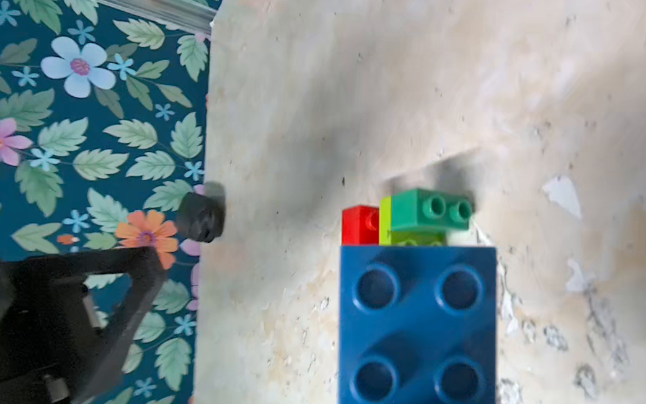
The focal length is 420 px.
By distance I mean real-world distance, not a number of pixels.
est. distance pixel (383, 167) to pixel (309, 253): 4.4 inches
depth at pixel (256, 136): 19.8 inches
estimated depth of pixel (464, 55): 7.9 inches
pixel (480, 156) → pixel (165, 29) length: 30.7 inches
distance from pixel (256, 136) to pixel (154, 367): 17.8 inches
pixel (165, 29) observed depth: 32.9 inches
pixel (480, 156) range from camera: 7.2 inches
